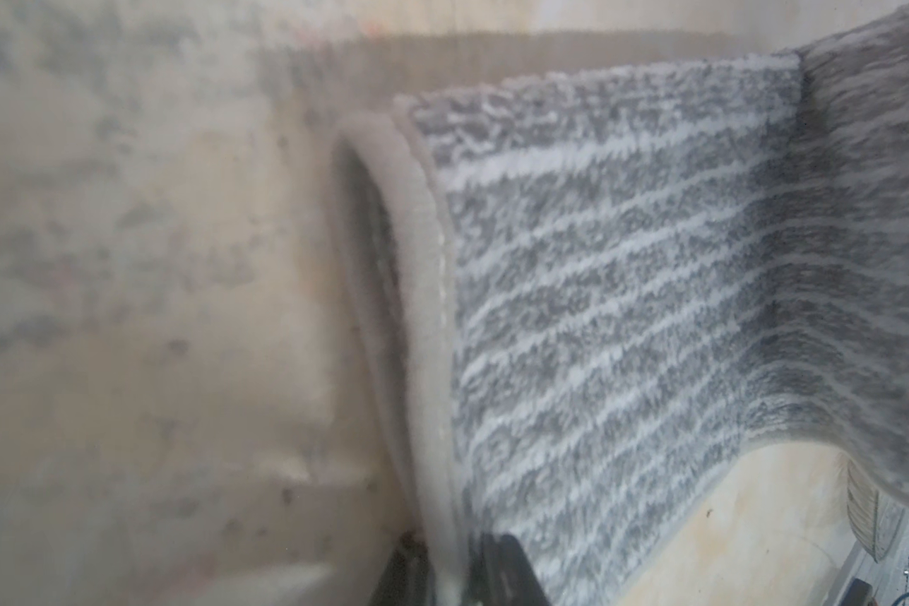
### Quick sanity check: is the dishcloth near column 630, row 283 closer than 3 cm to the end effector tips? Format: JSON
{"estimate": false}

